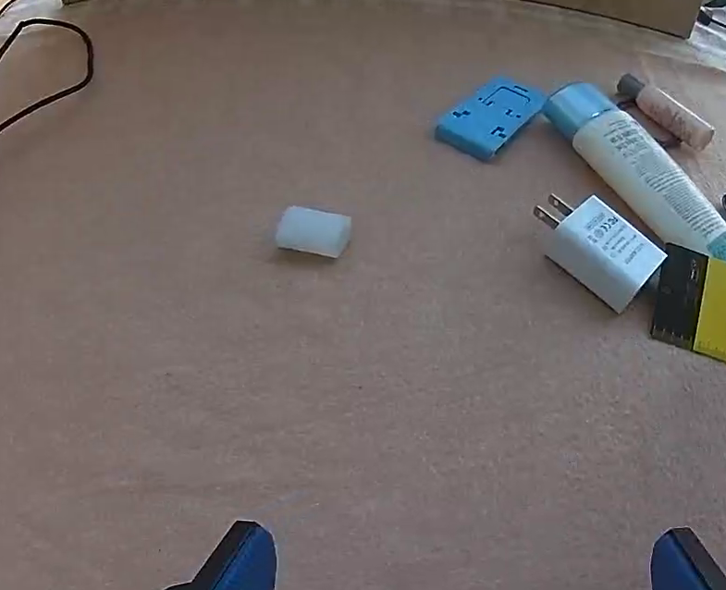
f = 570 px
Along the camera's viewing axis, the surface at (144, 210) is 26.6 centimetres out.
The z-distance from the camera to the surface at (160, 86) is 32.4 centimetres.
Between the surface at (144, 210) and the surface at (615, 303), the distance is 22.7 centimetres.
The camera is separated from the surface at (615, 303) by 23.5 centimetres.
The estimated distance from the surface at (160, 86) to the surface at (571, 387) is 29.2 centimetres.
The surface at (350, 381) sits 21.8 centimetres from the camera.
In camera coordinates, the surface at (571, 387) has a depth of 21.9 centimetres.
